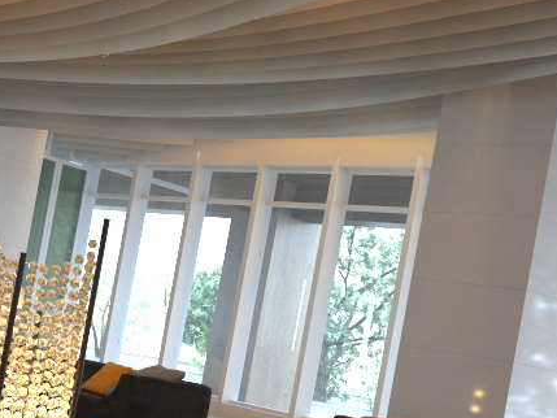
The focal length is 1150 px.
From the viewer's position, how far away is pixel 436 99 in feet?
37.7

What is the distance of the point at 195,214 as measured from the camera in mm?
16879

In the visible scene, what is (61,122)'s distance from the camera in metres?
16.0

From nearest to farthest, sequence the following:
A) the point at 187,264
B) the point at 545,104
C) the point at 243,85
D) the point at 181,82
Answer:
the point at 545,104 → the point at 181,82 → the point at 243,85 → the point at 187,264

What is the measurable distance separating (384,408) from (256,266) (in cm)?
316

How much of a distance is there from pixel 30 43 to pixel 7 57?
62 centimetres

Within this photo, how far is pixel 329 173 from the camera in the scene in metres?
15.3

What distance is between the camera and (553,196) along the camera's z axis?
9910mm

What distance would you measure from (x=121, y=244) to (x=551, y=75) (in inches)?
364

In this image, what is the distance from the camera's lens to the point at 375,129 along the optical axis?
40.7ft

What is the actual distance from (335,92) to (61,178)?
7.80m

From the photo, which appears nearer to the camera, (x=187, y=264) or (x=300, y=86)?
(x=300, y=86)

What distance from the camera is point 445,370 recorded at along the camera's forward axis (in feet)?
33.0

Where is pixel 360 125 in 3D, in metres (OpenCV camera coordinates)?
(0.89, -0.89, 12.64)

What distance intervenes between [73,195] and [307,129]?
635 cm

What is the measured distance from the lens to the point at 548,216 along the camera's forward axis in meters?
9.87

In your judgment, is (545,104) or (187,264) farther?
(187,264)

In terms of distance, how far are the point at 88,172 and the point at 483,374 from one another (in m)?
10.3

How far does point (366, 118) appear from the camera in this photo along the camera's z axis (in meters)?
12.5

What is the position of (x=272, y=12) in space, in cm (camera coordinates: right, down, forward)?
(-5, -148, 900)

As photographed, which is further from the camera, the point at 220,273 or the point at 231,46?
the point at 220,273

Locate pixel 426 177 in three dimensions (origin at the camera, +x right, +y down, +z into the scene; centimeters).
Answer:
(179, -37, 1401)

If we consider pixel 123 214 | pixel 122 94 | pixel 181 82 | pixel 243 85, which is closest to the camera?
pixel 181 82
